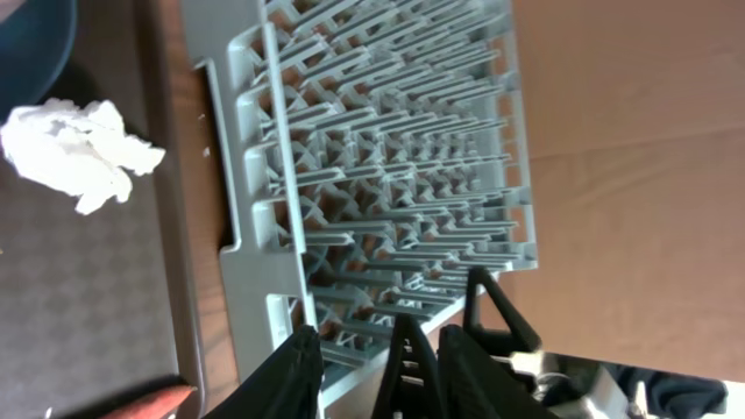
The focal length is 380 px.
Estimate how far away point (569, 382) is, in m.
0.244
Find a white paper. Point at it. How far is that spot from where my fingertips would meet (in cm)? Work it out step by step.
Where the fingertips would meet: at (371, 344), depth ≈ 9.5 cm
White paper: at (68, 146), depth ≈ 20.8 cm
Forward = object depth − fingertip depth = 20.8 − 9.5 = 11.3 cm
Right of the fingertips ≈ -17.0 cm
Down from the fingertips ≈ -7.0 cm
Total distance = √(forward² + right² + down²) = √(11.3² + (-17.0)² + (-7.0)²) = 21.6 cm
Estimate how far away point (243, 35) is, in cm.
26.5
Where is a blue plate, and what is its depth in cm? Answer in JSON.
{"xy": [37, 30], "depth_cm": 21.3}
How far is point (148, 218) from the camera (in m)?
0.278
